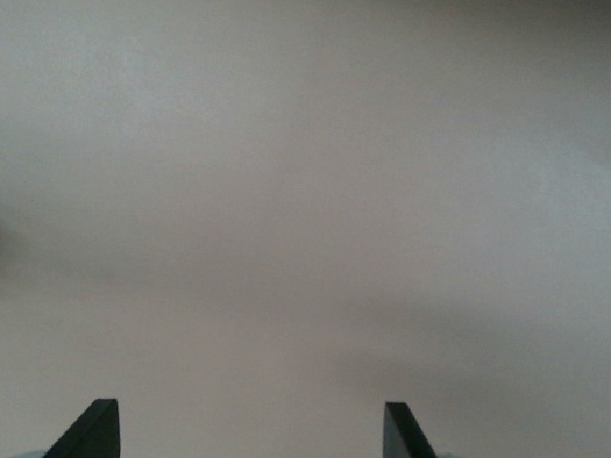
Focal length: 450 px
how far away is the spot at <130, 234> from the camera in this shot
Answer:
Roughly 52.3 cm from the viewpoint.
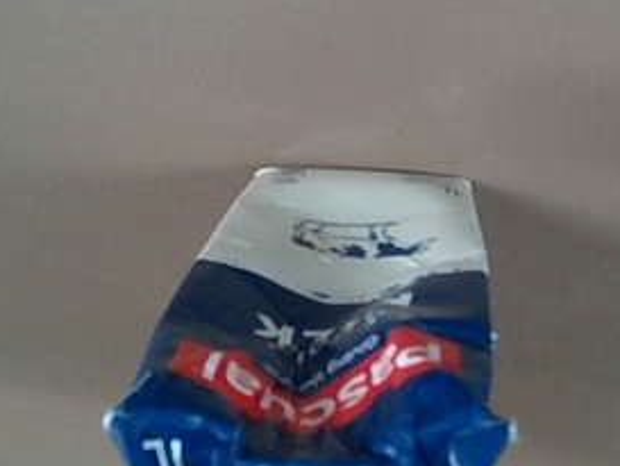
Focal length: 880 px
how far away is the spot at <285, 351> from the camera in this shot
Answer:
Roughly 17.1 cm from the viewpoint.
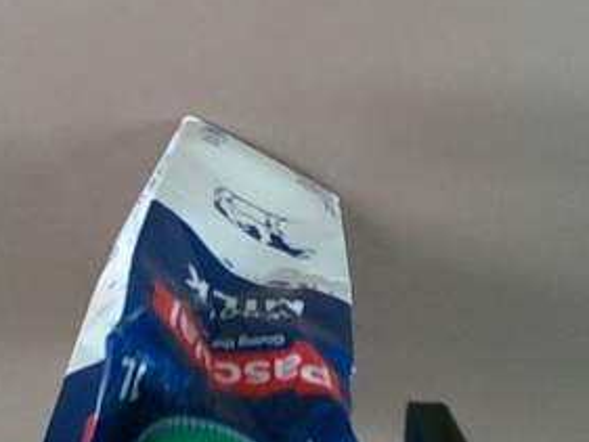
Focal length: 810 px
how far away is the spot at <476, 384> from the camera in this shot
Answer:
Roughly 37.5 cm from the viewpoint.
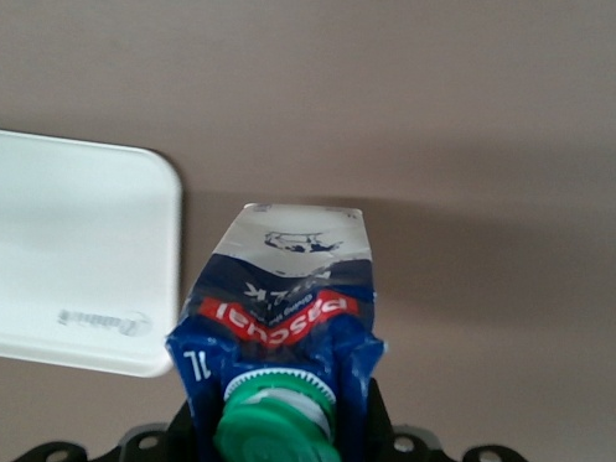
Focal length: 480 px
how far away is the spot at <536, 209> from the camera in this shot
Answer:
Roughly 37.8 cm from the viewpoint.
